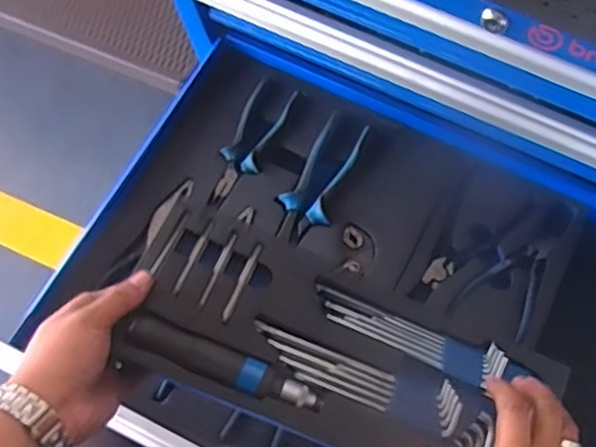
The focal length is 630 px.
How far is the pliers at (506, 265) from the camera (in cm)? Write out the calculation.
Edges: (577, 206), (514, 341)
Physical size parallel to the image plane ≈ 14.8 cm
Apparent size = √((577 − 514)² + (341 − 206)²) = 149 px
Distance from the camera = focal length × physical size / apparent size = 630 × 14.8 / 149 = 62.6 cm
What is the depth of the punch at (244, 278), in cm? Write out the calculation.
Edges: (262, 244), (222, 321)
Physical size parallel to the image plane ≈ 7.4 cm
Apparent size = √((262 − 222)² + (321 − 244)²) = 87 px
Distance from the camera = focal length × physical size / apparent size = 630 × 7.4 / 87 = 53.6 cm
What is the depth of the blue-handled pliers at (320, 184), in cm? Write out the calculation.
Edges: (345, 116), (289, 241)
Physical size parallel to the image plane ≈ 14.2 cm
Apparent size = √((345 − 289)² + (241 − 116)²) = 137 px
Distance from the camera = focal length × physical size / apparent size = 630 × 14.2 / 137 = 65.3 cm
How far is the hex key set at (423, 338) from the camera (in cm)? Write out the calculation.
Edges: (320, 300), (531, 375)
Physical size parallel to the image plane ≈ 19.8 cm
Apparent size = √((531 − 320)² + (375 − 300)²) = 224 px
Distance from the camera = focal length × physical size / apparent size = 630 × 19.8 / 224 = 55.7 cm
